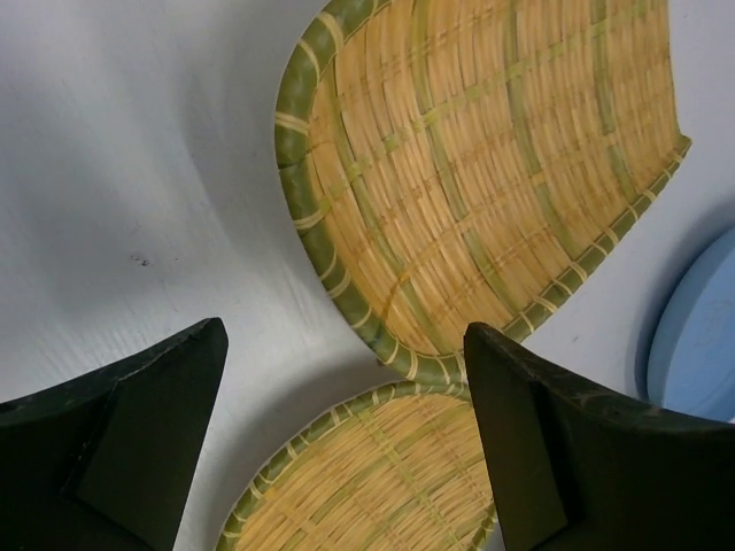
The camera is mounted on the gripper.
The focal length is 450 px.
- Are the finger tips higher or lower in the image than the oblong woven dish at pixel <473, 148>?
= lower
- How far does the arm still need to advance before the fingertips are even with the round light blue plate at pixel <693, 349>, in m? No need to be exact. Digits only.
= 0.11
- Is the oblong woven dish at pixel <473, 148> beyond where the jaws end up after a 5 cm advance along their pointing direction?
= yes
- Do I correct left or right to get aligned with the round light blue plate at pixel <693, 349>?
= right
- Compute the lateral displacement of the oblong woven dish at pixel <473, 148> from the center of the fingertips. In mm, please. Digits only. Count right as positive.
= +56
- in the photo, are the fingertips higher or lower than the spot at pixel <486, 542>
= higher
